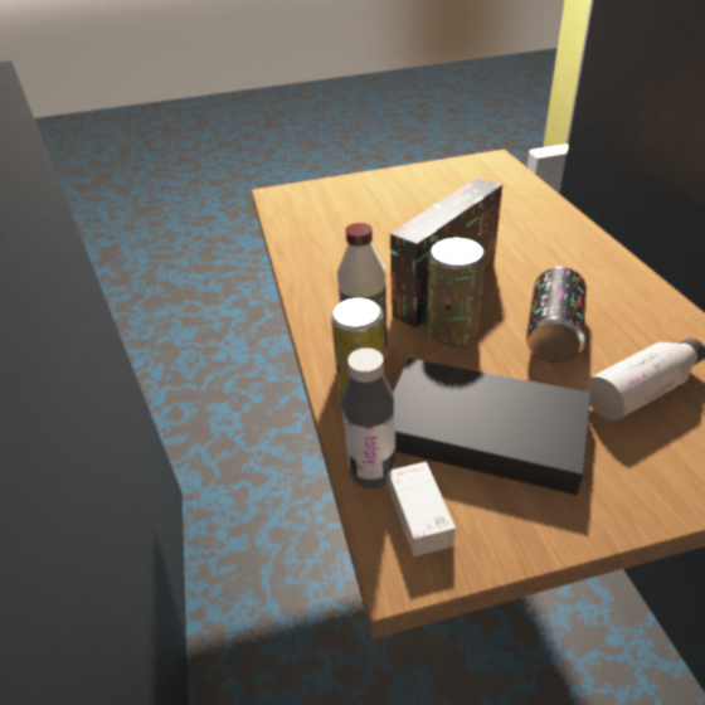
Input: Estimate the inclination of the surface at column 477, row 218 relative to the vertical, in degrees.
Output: 0
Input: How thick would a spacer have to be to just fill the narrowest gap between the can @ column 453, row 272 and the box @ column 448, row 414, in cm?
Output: 6.9
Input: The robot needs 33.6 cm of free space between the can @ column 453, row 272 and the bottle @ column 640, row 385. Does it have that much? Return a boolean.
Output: False
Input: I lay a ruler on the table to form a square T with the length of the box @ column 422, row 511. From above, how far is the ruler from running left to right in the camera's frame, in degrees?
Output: 11
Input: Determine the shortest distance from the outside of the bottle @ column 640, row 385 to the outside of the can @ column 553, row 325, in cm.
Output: 4.4
